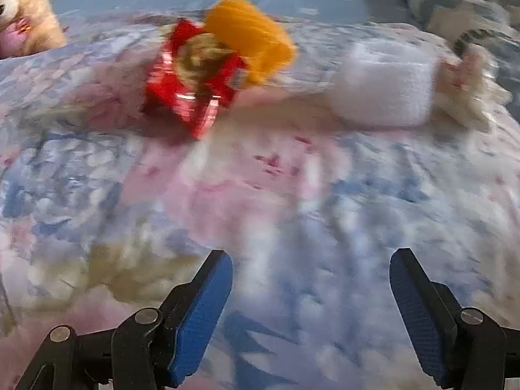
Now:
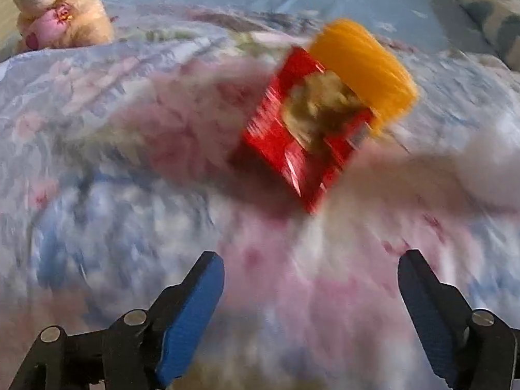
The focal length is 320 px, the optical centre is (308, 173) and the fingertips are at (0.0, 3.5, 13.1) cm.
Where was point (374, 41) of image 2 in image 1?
[253, 9]
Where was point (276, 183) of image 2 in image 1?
[173, 120]
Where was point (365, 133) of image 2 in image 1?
[242, 77]
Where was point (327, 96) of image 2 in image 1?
[205, 50]
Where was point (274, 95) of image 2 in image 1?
[168, 55]
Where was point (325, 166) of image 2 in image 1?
[207, 102]
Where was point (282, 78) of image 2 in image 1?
[173, 43]
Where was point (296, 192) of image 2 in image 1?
[183, 121]
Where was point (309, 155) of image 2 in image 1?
[197, 96]
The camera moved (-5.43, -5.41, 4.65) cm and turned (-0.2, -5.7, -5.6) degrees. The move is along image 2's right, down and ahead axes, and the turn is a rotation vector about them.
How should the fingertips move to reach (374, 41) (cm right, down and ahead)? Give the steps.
Same point in image 1: (253, 9)
Lens distortion: too large to triangulate
Estimated depth ≈ 20.4 cm
Right of the camera ≈ 4.6 cm
Down from the camera ≈ -9.1 cm
From the fingertips = (right, down, depth) − fingertips = (4.6, -9.1, 20.4) − (0.0, 3.5, 13.1) = (4.6, -12.6, 7.3) cm
If I closed now, would that point be between the fingertips? no
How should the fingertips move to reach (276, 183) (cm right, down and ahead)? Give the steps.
Same point in image 1: (173, 120)
Lens distortion: too large to triangulate
Estimated depth ≈ 19.0 cm
Right of the camera = (x − centre x) × depth ÷ focal length = (276 − 308) × 19.0 ÷ 320 = -1.9 cm
Down from the camera = (y − centre y) × depth ÷ focal length = (183 − 173) × 19.0 ÷ 320 = 0.6 cm
From the fingertips = (right, down, depth) − fingertips = (-1.9, 0.6, 19.0) − (0.0, 3.5, 13.1) = (-1.9, -2.9, 5.9) cm
If I closed now, would that point be between the fingertips? no
